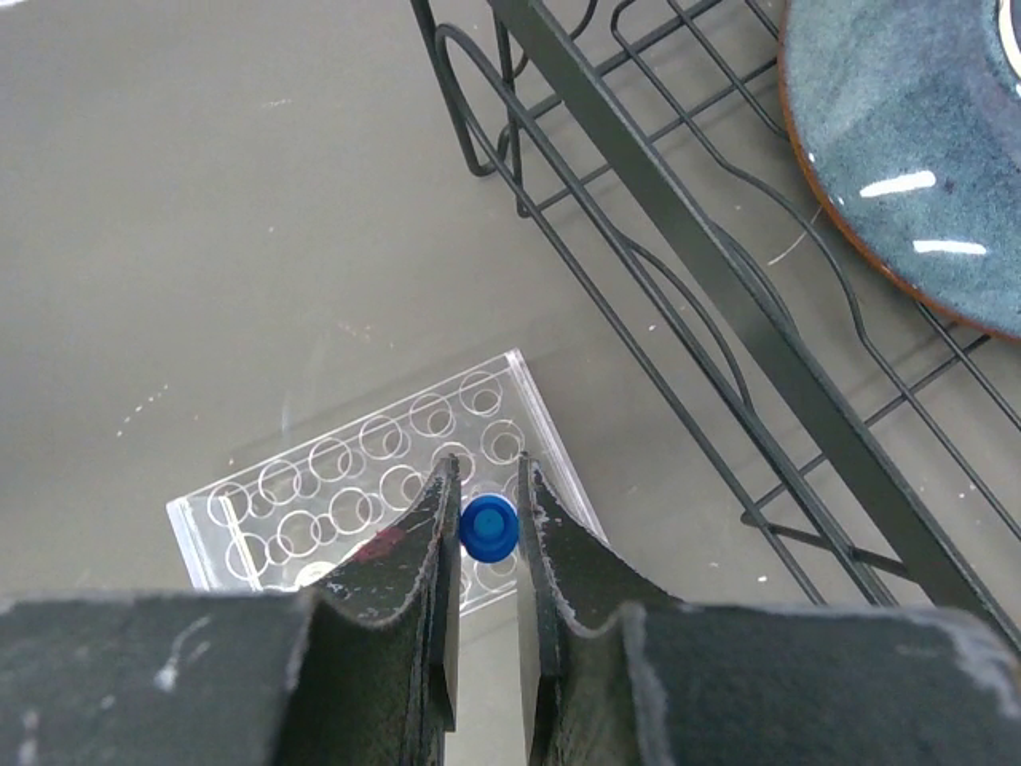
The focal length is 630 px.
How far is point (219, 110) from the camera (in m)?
0.28
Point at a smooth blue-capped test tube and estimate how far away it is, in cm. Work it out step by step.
Position in the image: (487, 519)
Edges: (488, 495), (488, 562)
Size in the image = 562 − 495 = 67 px
Real size ≈ 1.3 cm
Distance from the camera = focal length × real size ÷ size in the image = 630 × 1.3 ÷ 67 = 12.2 cm
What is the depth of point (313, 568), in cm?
23.8
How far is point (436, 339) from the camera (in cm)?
25.4
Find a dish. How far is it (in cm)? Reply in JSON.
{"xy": [898, 88], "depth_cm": 20.9}
